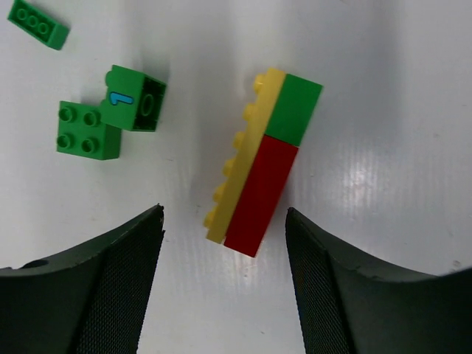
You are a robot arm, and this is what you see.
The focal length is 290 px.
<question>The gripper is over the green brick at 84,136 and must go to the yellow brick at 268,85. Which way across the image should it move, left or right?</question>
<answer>right</answer>
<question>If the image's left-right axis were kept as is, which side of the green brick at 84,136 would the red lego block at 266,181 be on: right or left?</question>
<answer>right</answer>
